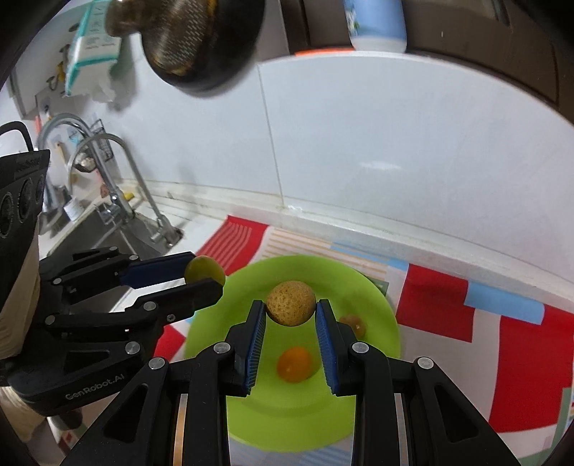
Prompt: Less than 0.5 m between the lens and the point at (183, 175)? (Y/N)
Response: Y.

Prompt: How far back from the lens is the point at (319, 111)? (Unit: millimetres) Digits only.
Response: 195

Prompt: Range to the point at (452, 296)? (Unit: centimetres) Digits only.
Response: 20.5

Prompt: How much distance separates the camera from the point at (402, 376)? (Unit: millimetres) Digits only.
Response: 59

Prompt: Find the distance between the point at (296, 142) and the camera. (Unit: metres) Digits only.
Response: 0.236

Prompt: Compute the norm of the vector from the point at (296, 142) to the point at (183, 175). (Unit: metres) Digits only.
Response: 0.272

